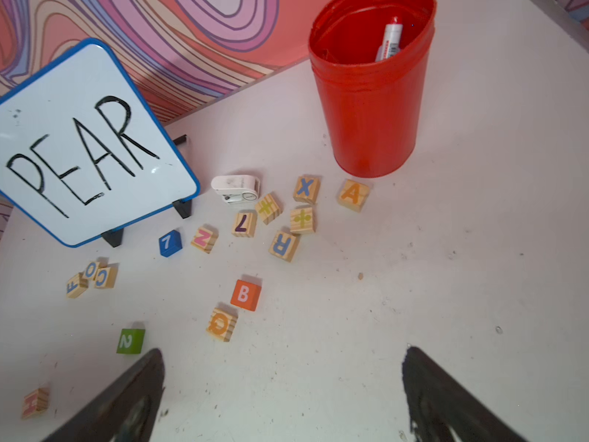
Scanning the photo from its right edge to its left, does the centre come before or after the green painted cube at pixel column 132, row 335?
Before
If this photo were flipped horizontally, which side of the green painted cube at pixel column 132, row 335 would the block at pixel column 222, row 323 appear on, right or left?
Left
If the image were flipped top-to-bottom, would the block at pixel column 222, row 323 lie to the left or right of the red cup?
Left
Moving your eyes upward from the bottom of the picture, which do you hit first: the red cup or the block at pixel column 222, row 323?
The block
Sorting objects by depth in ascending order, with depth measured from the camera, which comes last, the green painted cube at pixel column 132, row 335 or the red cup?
The green painted cube
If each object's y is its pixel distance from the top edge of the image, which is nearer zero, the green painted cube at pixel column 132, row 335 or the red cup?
The red cup
